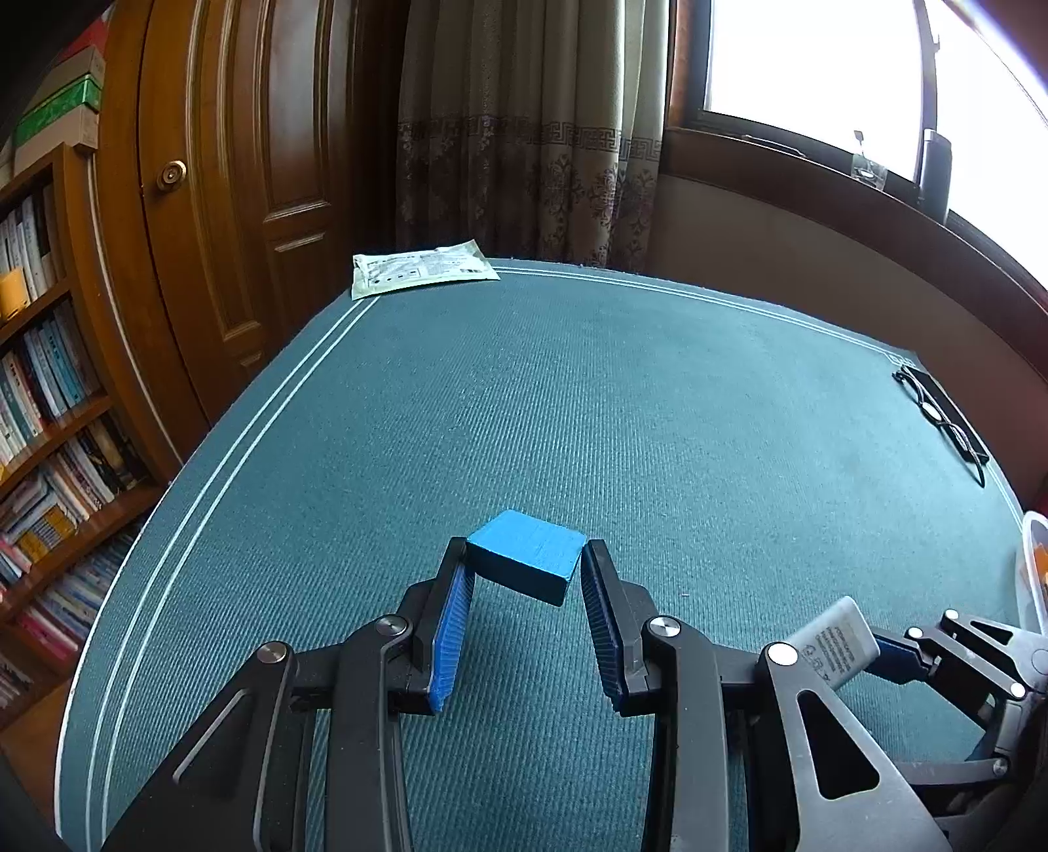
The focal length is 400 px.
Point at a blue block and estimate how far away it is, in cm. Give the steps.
Position in the image: (525, 554)
Opposite edges: (472, 533), (573, 571)
Size in pixels = sqrt((573 - 472)^2 + (571 - 533)^2) = 108 px
Actual size ≈ 3.0 cm
Distance = focal length * actual size / size in pixels = 400 * 3.0 / 108 = 11.1 cm
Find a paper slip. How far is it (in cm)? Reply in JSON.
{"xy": [376, 273], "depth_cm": 36.8}
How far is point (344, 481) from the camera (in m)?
0.18
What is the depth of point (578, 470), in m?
0.20
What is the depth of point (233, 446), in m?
0.19
